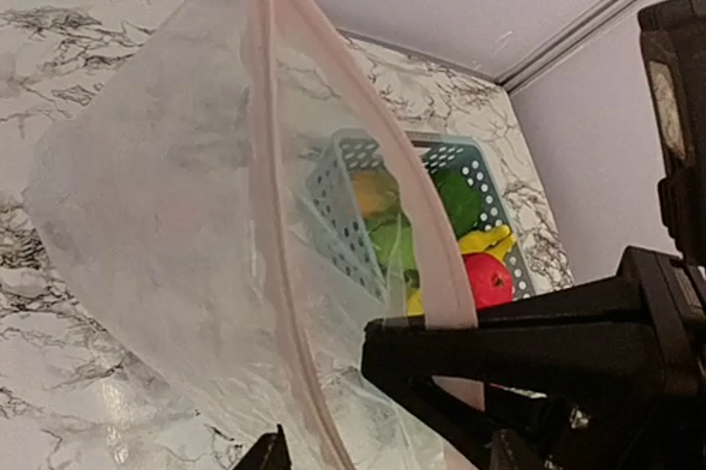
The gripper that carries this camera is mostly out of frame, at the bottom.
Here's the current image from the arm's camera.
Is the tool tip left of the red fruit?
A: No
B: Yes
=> B
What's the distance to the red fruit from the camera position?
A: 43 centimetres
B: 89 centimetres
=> A
